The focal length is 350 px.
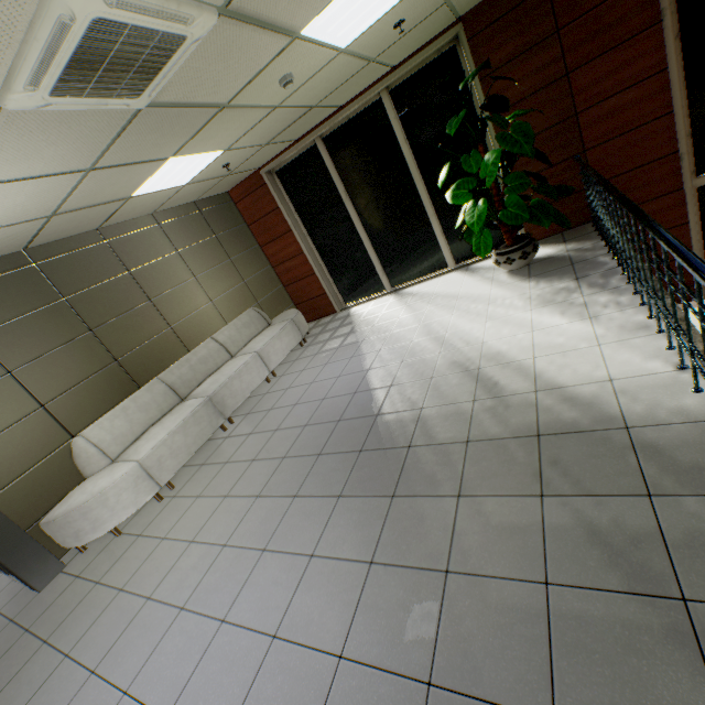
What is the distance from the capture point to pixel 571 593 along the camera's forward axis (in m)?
1.62

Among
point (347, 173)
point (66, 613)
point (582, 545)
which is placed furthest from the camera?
point (347, 173)

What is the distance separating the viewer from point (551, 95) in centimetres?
482

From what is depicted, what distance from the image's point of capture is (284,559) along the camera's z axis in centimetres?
260

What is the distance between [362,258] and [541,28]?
419cm

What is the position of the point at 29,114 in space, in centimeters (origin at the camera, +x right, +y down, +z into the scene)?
(-201, -149, 220)

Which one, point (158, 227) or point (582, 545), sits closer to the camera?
point (582, 545)

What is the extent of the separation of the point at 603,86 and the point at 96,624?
8.08m

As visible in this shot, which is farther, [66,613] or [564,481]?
[66,613]

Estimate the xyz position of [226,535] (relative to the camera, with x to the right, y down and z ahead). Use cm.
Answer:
(-112, 163, 314)

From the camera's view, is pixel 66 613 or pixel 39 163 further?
pixel 66 613

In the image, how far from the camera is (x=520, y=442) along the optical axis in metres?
2.48

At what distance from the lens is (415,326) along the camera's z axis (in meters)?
5.18

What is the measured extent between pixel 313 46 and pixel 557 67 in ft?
11.4

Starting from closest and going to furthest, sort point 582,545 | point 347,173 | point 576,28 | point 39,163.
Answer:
point 582,545 < point 39,163 < point 576,28 < point 347,173

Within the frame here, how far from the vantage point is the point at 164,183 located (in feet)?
15.7

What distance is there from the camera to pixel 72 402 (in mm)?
4441

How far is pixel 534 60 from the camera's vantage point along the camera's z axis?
15.4ft

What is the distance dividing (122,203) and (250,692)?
17.5 ft

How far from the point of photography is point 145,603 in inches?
114

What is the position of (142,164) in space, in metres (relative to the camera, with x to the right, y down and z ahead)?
(-2.28, -2.04, 3.83)

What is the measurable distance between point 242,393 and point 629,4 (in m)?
7.03

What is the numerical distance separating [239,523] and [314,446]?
98 centimetres
